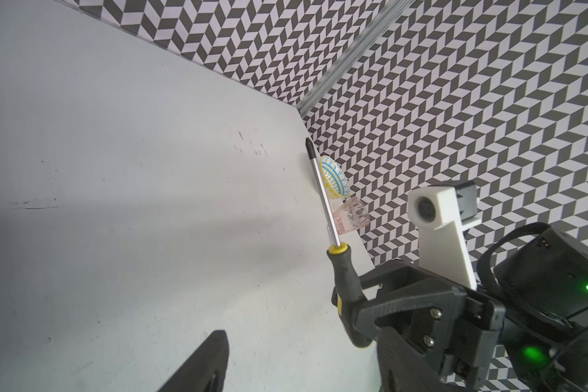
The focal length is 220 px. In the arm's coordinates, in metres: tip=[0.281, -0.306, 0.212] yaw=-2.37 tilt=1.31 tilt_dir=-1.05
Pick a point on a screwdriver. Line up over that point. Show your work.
Screwdriver: pixel (351, 295)
Spot straight below the gripper: (143, 379)
Error right in the picture ≈ 0.077 m
Error up in the picture ≈ 0.039 m
Picture right, in the arm's axes = (cos(yaw), sin(yaw)) = (cos(-2.37), sin(-2.37)) = (-0.717, -0.697)
Picture up, in the arm's axes = (-sin(yaw), cos(yaw)) = (0.697, -0.717)
Move = error right * picture right + error up * picture up = 0.077 * (-0.717, -0.697) + 0.039 * (0.697, -0.717) = (-0.028, -0.082) m
Target = tip + move = (0.281, -0.306) + (-0.028, -0.082) = (0.253, -0.388) m
Length of the move = sqrt((-0.028)^2 + (-0.082)^2) = 0.087 m
Lined up already (within 0.02 m)? 0.087 >= 0.02, so no
